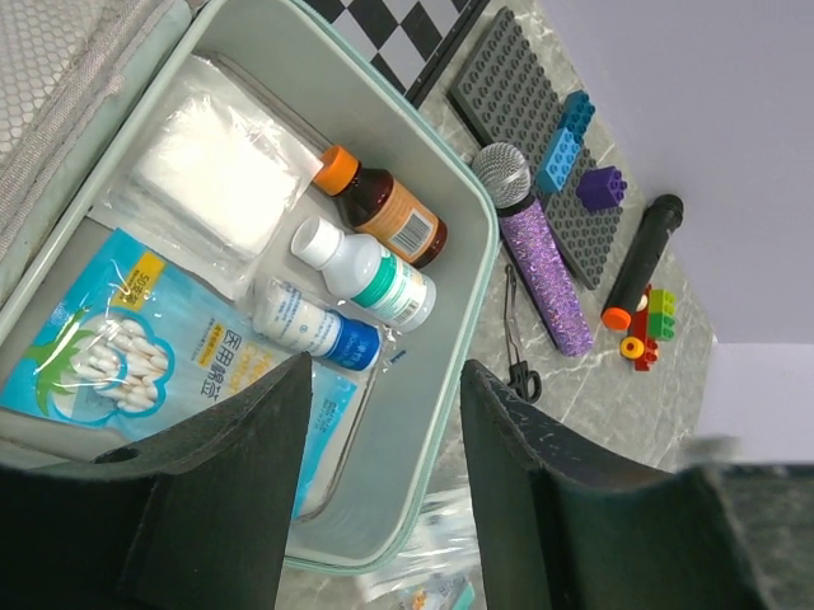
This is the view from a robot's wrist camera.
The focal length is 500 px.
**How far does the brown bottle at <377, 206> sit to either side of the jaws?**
left 1.5 centimetres

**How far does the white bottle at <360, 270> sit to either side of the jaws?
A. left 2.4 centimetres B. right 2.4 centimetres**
A. left 2.4 centimetres

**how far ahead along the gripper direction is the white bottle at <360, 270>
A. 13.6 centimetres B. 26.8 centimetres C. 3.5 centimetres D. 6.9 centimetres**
A. 13.6 centimetres

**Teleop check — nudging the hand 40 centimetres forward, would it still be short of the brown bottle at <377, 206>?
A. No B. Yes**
A. No

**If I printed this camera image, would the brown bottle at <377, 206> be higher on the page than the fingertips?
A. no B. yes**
B. yes

